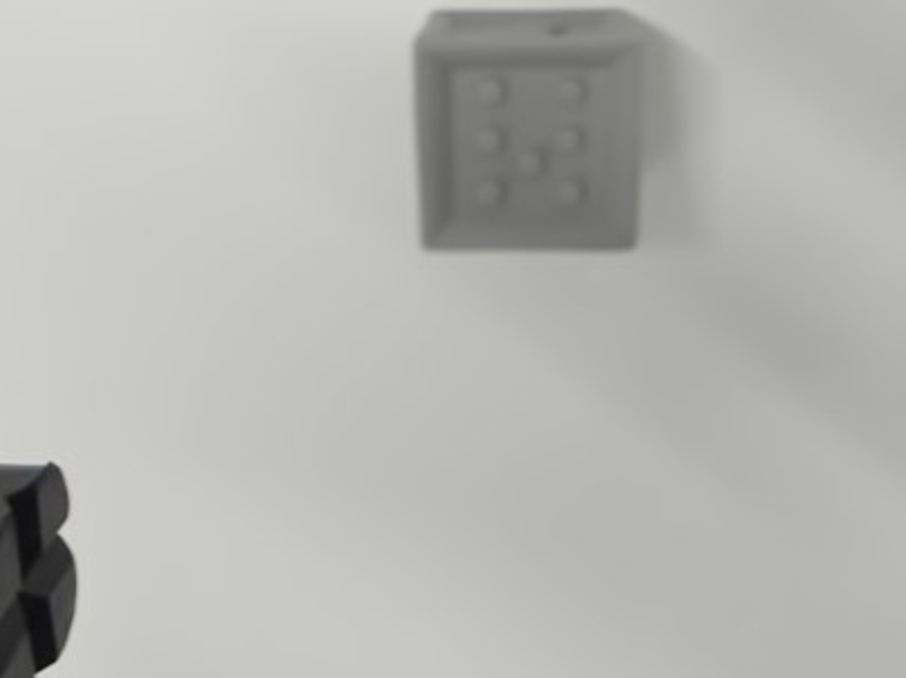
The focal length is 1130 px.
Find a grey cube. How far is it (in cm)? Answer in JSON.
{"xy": [529, 97], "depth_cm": 27.5}
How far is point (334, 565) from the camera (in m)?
0.37
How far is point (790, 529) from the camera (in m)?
0.36
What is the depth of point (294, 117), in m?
0.33
